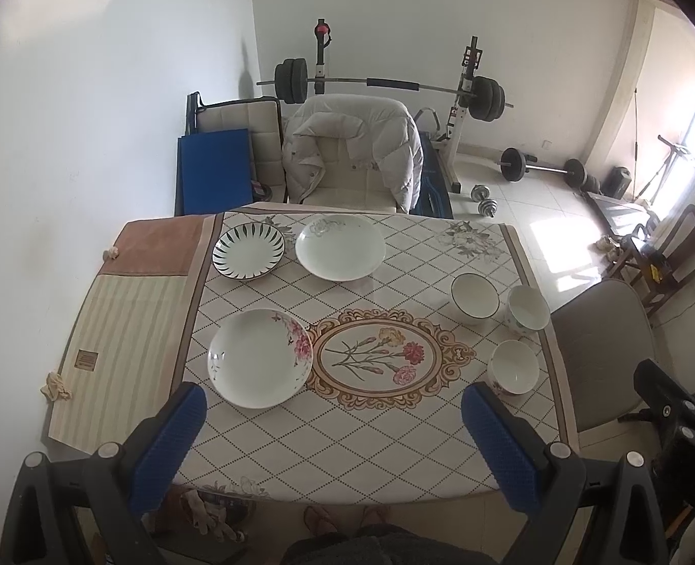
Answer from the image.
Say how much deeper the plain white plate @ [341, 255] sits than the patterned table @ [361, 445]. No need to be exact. Around 24 cm
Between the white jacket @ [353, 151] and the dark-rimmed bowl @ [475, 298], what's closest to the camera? The dark-rimmed bowl
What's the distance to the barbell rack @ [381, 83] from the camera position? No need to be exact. Around 164 cm
